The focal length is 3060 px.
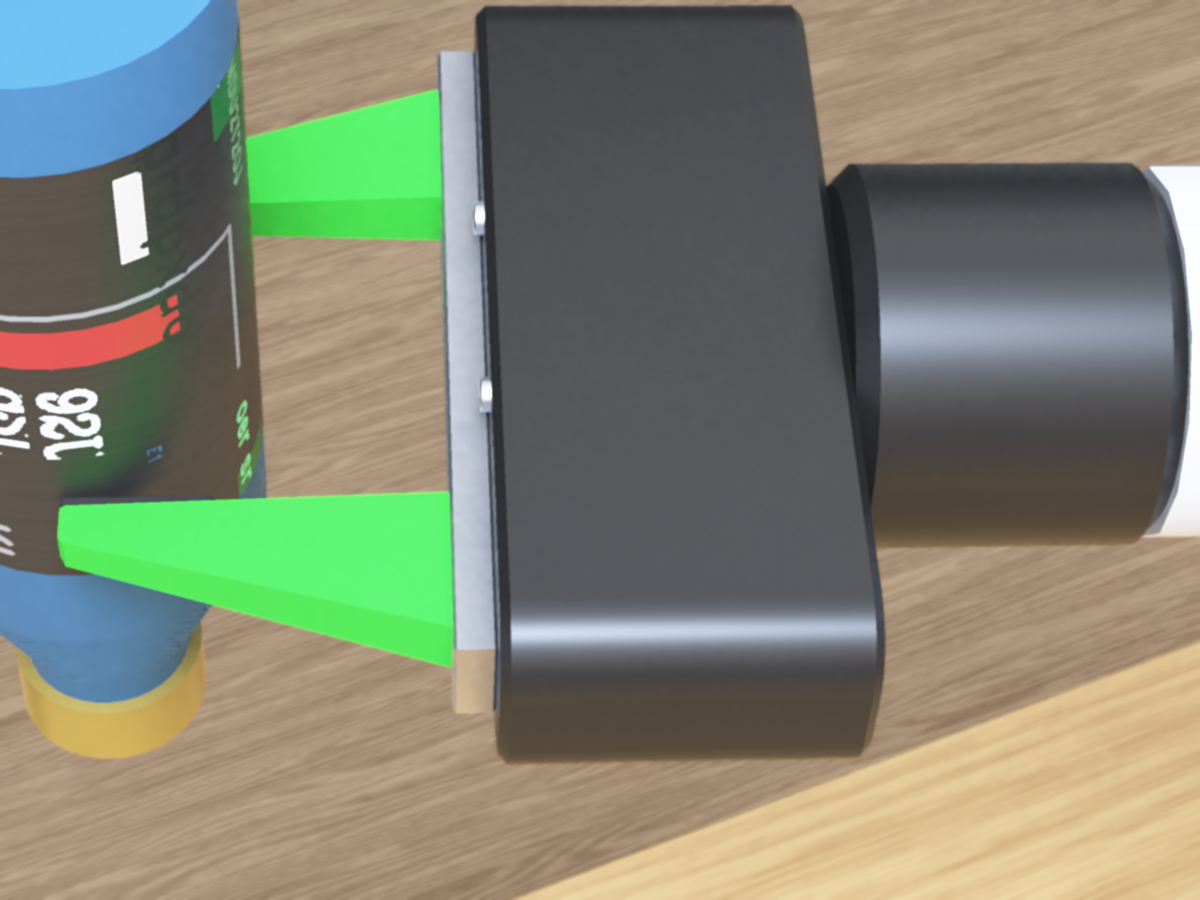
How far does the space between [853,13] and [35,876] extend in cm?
91.4

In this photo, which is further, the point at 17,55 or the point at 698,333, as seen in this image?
the point at 698,333

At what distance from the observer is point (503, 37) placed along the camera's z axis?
0.47 m

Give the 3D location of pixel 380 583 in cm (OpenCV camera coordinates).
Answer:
(-3.0, 1.8, 41.6)

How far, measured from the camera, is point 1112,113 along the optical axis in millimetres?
2134

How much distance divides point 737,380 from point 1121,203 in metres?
0.06

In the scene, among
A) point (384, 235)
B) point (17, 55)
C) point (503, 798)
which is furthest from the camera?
point (503, 798)

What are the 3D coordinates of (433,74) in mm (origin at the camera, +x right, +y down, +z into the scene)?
(-116, -262, 2130)

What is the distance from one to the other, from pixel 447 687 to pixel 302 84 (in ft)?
1.79

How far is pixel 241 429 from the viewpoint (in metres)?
0.44

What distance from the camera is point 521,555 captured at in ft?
1.33

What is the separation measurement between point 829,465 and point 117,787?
1.32 m

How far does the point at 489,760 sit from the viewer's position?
1.72 meters

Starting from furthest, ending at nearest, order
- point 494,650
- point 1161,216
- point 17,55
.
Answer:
point 1161,216 > point 494,650 > point 17,55

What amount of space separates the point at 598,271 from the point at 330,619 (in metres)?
0.06

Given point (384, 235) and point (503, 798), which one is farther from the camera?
point (503, 798)

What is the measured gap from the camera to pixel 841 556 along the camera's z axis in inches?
16.05

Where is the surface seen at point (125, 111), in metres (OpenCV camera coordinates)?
(-0.058, -0.041, 0.374)

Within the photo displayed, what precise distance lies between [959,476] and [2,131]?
0.14 m

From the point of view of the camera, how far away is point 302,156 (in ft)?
1.53

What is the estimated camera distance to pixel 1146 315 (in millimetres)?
426

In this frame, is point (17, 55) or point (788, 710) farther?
point (788, 710)

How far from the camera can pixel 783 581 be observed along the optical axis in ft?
1.33
